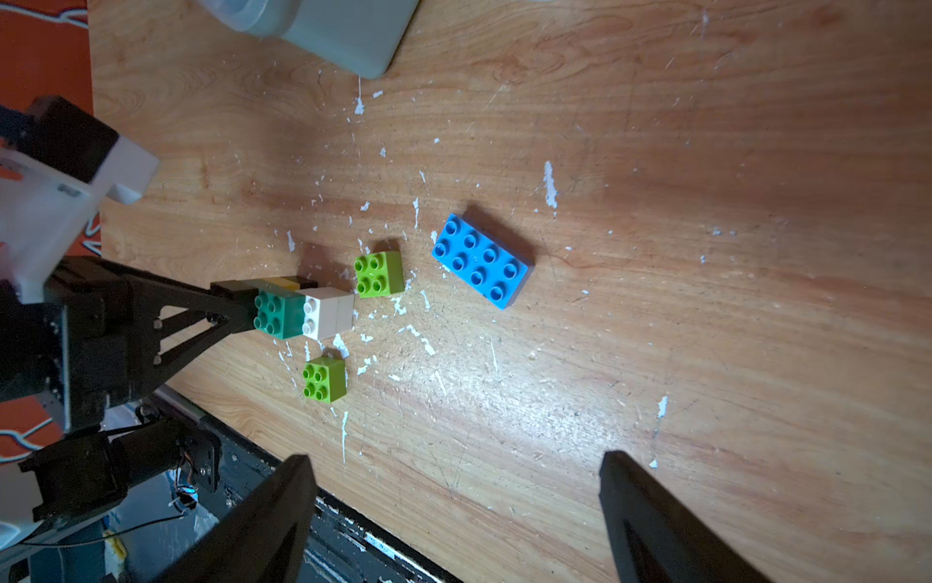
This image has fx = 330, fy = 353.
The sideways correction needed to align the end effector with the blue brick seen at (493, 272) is 2.3 centimeters right.
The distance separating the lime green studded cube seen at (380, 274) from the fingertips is 18.0 centimeters.
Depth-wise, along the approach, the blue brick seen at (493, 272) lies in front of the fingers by 12.9 centimeters.
